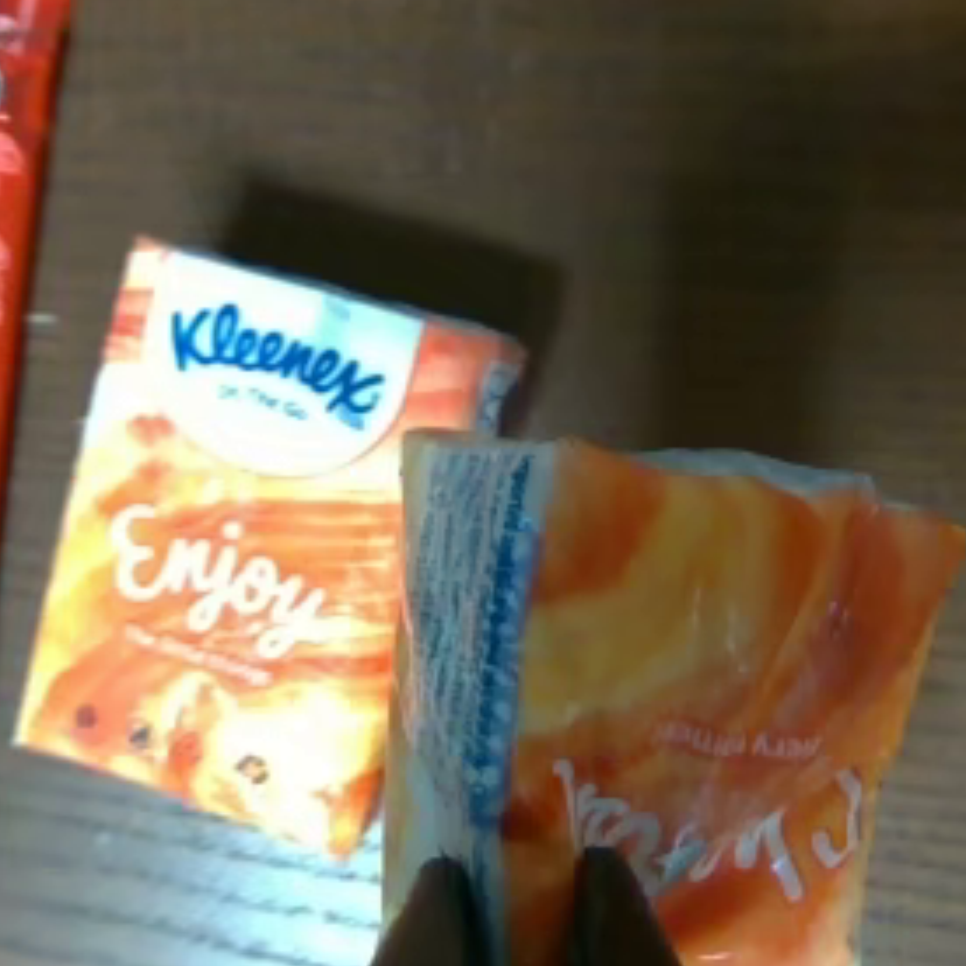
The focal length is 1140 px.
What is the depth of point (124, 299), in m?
0.15
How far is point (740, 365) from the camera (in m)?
0.17
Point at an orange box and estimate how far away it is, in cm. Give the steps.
Position in the image: (211, 670)
Endpoints: (166, 789), (332, 291)
Apparent size = sqrt((332 - 166)^2 + (789 - 291)^2) = 525 px
Actual size: about 7.1 cm
Distance from the camera = focal length * actual size / apparent size = 1140 * 7.1 / 525 = 15.4 cm
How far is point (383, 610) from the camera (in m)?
0.15
